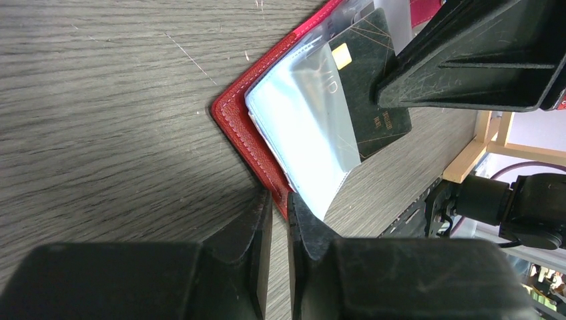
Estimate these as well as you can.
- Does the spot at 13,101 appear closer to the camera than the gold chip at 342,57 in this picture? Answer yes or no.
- yes
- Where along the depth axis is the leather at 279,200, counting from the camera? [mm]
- 153 millimetres
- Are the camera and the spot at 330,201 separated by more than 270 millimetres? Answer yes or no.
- no
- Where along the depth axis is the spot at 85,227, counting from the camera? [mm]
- 94 millimetres
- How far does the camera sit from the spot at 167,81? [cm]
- 10.2 centimetres
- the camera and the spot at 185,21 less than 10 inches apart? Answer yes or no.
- yes
